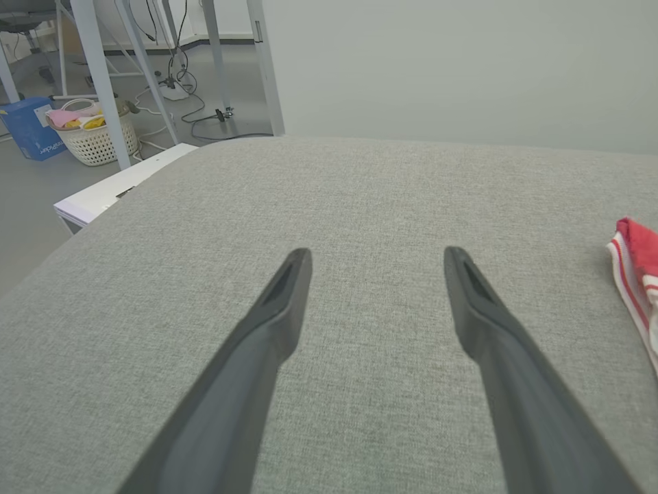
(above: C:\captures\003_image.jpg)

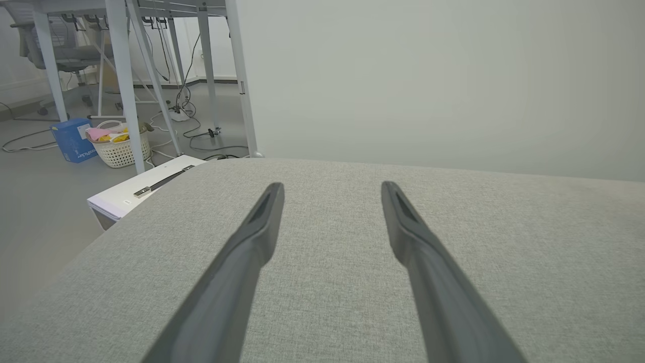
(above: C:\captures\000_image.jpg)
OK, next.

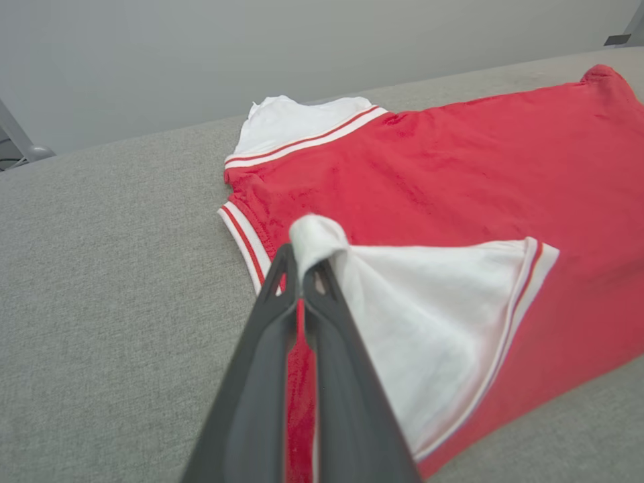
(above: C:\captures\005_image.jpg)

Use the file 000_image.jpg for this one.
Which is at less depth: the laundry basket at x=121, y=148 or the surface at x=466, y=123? The surface at x=466, y=123.
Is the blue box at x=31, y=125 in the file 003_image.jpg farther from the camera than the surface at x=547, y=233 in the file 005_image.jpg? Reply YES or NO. YES.
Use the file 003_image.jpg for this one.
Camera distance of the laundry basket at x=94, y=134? 123 centimetres.
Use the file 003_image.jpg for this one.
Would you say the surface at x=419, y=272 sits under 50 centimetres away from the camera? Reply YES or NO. YES.
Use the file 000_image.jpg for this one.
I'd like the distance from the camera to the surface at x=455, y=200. 35 centimetres.
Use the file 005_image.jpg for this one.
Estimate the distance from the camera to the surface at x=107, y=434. 16 centimetres.
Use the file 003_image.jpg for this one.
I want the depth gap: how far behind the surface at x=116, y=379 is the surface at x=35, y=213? 96 centimetres.
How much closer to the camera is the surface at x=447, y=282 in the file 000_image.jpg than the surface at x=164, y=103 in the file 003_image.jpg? 122 centimetres.
